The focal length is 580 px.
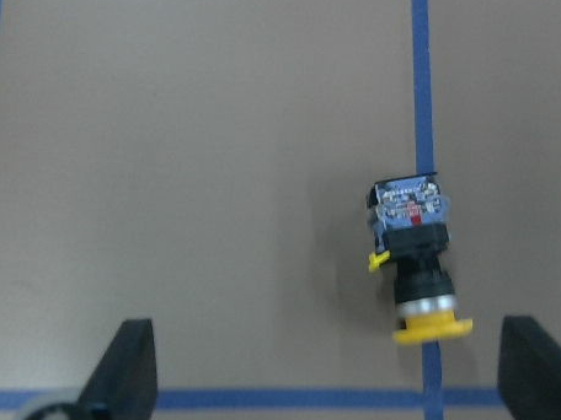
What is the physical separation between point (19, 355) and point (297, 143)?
0.585 feet

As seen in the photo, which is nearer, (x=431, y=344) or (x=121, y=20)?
(x=431, y=344)

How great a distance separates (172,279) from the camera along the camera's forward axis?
0.298 meters

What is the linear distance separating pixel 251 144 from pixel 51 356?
14.9 cm

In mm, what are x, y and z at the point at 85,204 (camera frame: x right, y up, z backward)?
(-102, 3, -302)

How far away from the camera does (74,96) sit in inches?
12.29

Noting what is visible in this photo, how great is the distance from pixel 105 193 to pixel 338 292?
13.3 centimetres

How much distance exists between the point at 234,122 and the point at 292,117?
32 millimetres

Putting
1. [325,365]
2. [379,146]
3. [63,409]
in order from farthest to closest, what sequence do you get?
[379,146], [325,365], [63,409]

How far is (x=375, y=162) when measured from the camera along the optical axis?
12.36 inches

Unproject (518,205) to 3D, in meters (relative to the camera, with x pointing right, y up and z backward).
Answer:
(0.130, 0.002, -0.313)

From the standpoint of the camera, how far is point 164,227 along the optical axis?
30.2cm

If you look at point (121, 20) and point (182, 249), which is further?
point (121, 20)

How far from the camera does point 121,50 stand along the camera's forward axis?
1.043 feet

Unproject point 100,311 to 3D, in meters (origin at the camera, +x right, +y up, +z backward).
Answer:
(-0.091, -0.051, -0.293)

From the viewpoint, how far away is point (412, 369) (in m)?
0.296

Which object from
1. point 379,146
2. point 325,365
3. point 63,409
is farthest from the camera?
point 379,146

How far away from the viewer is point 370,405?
0.291 m

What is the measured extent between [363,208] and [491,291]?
0.264ft

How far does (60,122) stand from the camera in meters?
0.309

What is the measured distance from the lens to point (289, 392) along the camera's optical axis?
29.0 centimetres

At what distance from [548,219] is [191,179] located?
195mm

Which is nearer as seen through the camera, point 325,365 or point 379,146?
point 325,365
